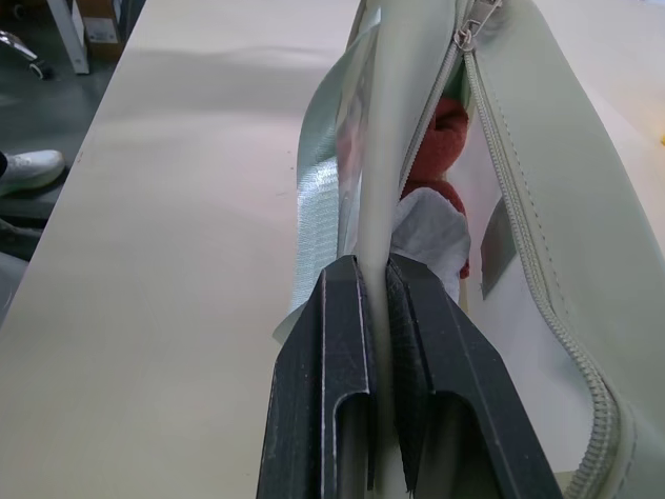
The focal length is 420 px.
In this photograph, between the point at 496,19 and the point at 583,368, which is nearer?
the point at 583,368

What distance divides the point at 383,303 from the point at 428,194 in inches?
1.80

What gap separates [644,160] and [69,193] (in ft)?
1.690

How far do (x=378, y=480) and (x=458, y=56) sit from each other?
0.333 ft

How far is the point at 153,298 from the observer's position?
0.239m

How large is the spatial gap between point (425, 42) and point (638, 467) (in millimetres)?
91

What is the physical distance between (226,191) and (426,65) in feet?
0.713

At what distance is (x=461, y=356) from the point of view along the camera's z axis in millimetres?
62

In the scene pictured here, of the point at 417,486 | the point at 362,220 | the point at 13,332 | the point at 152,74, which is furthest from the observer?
the point at 152,74

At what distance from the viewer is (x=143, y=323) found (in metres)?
0.230

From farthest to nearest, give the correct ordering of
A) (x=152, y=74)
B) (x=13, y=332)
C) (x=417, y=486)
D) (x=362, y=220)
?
(x=152, y=74) → (x=13, y=332) → (x=362, y=220) → (x=417, y=486)

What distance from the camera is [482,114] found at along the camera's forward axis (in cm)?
10.7

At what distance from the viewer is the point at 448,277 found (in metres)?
0.125

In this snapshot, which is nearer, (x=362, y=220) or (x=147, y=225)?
(x=362, y=220)

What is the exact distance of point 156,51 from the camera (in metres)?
0.367

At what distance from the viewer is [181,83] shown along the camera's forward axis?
348 mm

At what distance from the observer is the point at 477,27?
0.109 m

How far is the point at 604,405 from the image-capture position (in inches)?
2.66

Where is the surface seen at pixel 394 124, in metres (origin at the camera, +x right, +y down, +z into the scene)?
(0.013, -0.027, 0.090)

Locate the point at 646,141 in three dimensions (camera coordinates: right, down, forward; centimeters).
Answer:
(33.4, -11.5, 43.9)

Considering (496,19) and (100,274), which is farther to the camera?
(100,274)

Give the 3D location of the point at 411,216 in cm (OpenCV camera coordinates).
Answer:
(2.2, -0.9, 11.4)

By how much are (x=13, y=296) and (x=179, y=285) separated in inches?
3.65
